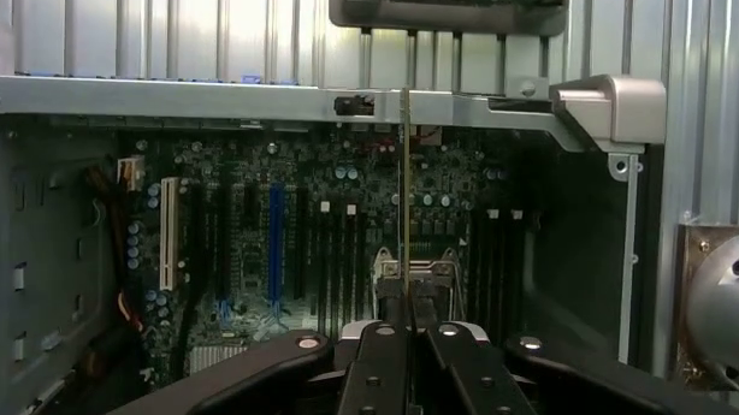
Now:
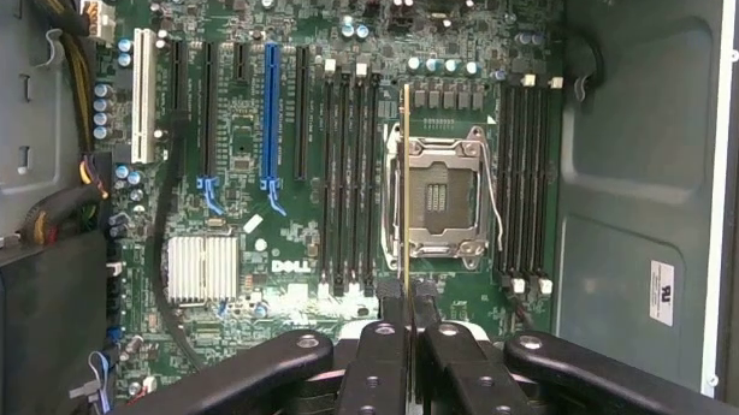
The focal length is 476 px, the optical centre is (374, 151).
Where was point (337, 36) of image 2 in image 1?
[331, 176]
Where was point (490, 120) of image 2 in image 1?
[462, 242]
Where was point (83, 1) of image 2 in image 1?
[120, 162]
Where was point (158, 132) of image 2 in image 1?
[181, 263]
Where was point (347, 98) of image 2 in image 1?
[339, 227]
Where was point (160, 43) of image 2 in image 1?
[183, 190]
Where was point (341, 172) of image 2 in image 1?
[335, 289]
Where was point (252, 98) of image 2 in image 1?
[259, 228]
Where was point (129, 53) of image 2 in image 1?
[157, 197]
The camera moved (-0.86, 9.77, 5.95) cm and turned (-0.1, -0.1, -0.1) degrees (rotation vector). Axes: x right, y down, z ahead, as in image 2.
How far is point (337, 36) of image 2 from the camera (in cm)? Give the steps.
Match in image 1: (331, 176)
Lens distortion: small
Corrected for the turn = (331, 176) rotated by (0.1, 0.1, 0.1) degrees = (332, 175)
Shift in y = 175 - 36 = 139 px
Pixels from centre = 175 - 151 = 24 px
Depth = (focal length * move down - pixels from centre * move ahead) / shift = (476 * 9.77 - 24 * 5.95) / 139 = (4650.52 - 142.8) / 139 = 4507.72 / 139 = 32.4 cm
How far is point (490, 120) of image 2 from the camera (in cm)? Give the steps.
Match in image 1: (462, 242)
Lens distortion: small
Corrected for the turn = (462, 242) rotated by (0.1, 0.1, 0.1) degrees = (463, 241)
Shift in y = 241 - 120 = 121 px
Pixels from centre = 241 - 151 = 90 px
Depth = (focal length * move down - pixels from centre * move ahead) / shift = (476 * 9.77 - 90 * 5.95) / 121 = (4650.52 - 535.5) / 121 = 4115.02 / 121 = 34.0 cm
